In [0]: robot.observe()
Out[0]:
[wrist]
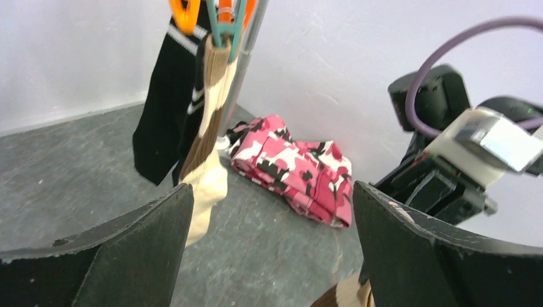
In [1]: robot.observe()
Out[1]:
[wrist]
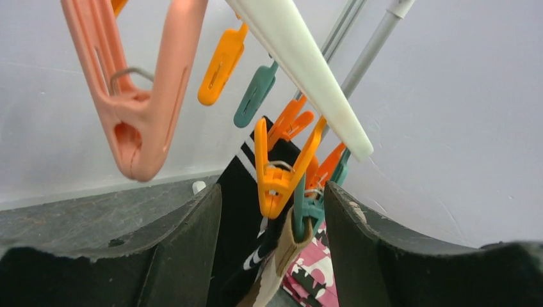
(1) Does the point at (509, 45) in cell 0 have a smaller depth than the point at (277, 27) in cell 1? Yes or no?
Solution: no
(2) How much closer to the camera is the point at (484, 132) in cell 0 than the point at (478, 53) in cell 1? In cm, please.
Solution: 35.9 cm
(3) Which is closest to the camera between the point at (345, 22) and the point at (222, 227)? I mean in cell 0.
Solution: the point at (222, 227)
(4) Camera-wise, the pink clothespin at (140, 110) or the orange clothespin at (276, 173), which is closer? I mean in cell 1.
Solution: the pink clothespin
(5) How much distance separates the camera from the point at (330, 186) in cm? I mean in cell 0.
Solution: about 65.5 cm
